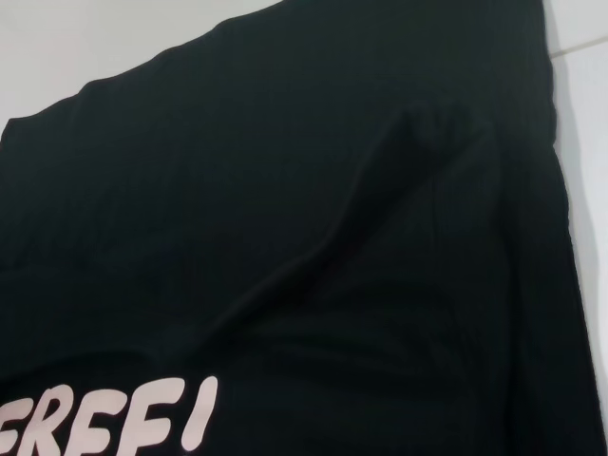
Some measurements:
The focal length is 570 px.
Between the point at (172, 194) and the black shirt at (286, 190), the one lying at greater depth is the point at (172, 194).
The depth at the point at (175, 189) is 40 centimetres.
The distance from the camera to the point at (222, 219) is 36 centimetres.
The camera sees the point at (199, 91) at a depth of 46 centimetres.
Comparing the point at (347, 31) with the point at (55, 123), the nearer to the camera is the point at (347, 31).
Measured point to point, the black shirt at (286, 190) and the point at (175, 189) are 10 centimetres apart.
